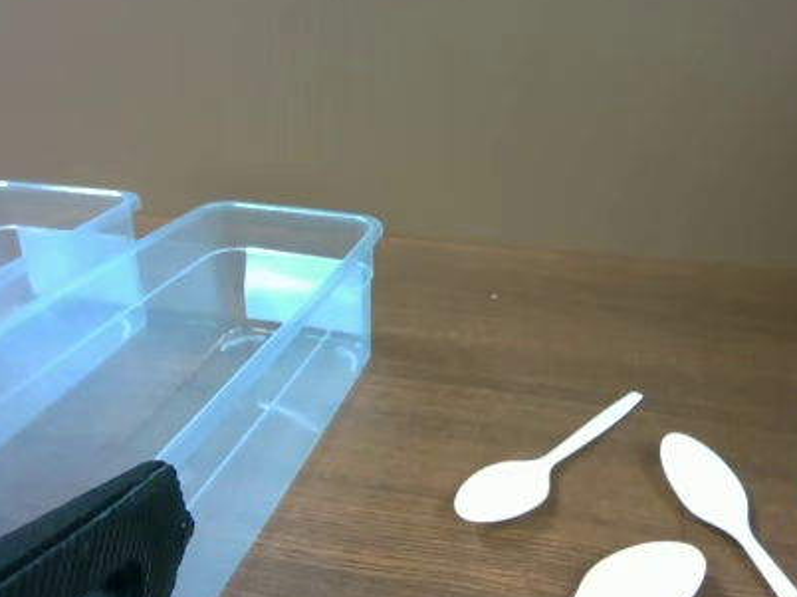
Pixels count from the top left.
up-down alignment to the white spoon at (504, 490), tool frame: 18 centimetres down
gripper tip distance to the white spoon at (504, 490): 26 centimetres
